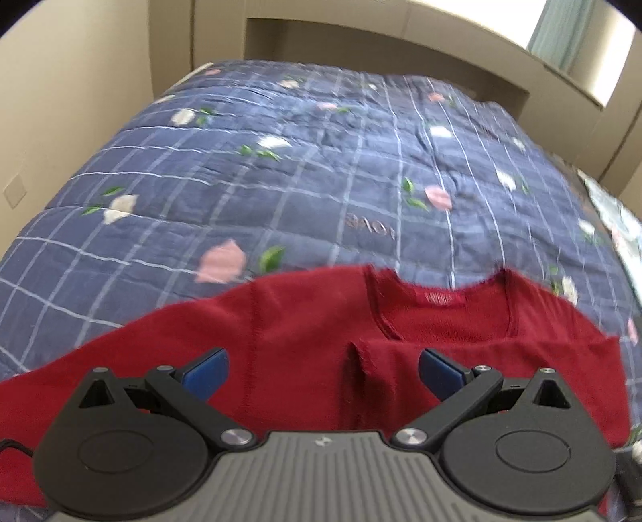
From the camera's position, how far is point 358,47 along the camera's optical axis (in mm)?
1290

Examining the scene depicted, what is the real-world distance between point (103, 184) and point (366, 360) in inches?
15.62

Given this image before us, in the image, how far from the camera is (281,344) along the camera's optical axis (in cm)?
20.9

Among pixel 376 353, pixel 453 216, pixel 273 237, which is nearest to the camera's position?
pixel 376 353

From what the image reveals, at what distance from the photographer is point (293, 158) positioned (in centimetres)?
38.7

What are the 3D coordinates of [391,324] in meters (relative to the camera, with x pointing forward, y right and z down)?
(0.249, 0.057, 0.039)

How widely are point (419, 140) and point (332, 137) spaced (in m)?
0.176

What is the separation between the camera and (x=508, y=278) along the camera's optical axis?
285mm

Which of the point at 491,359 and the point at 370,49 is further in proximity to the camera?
the point at 370,49

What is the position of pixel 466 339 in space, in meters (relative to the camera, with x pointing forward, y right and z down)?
(0.251, 0.132, 0.057)

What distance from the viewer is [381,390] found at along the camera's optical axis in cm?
19.4

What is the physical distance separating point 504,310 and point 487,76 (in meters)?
1.772

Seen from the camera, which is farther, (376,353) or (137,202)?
(137,202)

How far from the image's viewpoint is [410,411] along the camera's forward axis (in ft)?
0.608

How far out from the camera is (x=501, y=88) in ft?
3.955

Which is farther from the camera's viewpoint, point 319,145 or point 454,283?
point 319,145

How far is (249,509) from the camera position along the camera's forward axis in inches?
1.53

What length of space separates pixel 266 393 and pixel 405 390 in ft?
0.317

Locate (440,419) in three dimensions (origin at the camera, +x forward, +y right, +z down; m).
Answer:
(0.067, 0.030, 0.036)

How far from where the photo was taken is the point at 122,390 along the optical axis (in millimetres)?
70

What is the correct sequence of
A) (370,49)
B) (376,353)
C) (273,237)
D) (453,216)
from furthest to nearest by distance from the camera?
(370,49) > (453,216) > (273,237) > (376,353)

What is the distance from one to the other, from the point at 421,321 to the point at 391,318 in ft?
0.101

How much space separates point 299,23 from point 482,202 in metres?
1.608
